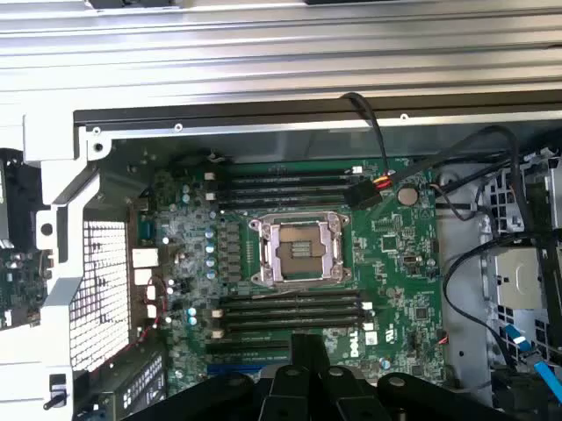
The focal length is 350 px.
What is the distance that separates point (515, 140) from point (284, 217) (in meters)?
0.208

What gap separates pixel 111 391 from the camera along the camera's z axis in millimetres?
246

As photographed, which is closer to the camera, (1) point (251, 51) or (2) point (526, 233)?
(2) point (526, 233)

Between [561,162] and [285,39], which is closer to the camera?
[561,162]

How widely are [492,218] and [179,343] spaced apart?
35.2 centimetres

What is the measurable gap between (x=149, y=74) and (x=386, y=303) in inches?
14.01

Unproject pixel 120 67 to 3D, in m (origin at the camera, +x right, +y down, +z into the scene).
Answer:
(-0.178, -0.164, 0.381)

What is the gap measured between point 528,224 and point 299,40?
289mm

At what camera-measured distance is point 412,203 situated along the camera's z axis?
35.8cm

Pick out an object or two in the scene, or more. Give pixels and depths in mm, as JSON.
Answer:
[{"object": "green motherboard", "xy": [395, 254], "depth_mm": 359}]

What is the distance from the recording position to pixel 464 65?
14.85 inches

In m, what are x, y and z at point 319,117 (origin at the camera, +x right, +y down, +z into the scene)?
(0.024, -0.060, 0.212)

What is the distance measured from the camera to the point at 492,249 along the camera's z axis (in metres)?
0.301

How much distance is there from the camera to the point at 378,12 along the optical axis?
0.382 metres

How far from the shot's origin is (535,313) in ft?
0.950

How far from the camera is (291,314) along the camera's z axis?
1.166ft

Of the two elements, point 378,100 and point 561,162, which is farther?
point 561,162

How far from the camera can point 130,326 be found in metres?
0.319
